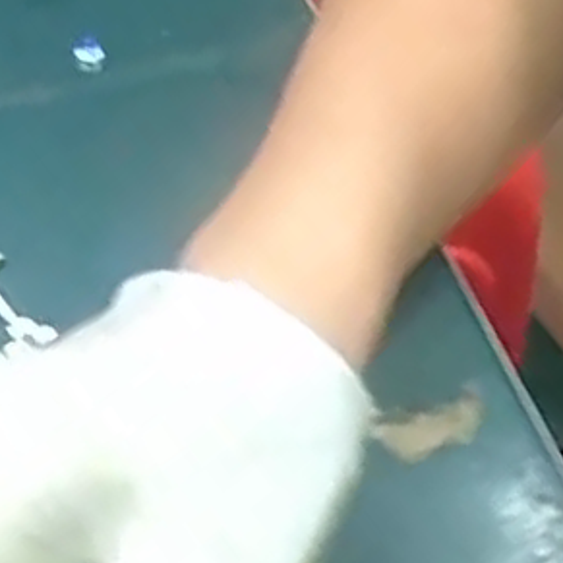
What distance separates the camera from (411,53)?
0.373 metres

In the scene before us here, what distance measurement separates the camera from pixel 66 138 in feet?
1.347

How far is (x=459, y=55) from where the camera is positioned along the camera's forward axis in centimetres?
37.2

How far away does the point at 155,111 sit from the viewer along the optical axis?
0.421 metres

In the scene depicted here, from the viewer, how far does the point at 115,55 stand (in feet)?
1.408

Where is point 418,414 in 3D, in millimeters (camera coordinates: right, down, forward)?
(38, 37, 357)

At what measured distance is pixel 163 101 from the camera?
42.1 cm

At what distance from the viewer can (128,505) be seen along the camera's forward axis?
0.771 feet

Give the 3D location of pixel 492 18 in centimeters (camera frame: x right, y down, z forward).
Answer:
(6.1, -7.7, 38.2)

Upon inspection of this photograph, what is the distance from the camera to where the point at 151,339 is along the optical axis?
0.270m

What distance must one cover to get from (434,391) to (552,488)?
0.041 metres

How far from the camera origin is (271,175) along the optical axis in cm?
33.6

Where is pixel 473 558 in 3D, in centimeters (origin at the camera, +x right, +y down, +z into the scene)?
(4.9, 7.1, 33.3)
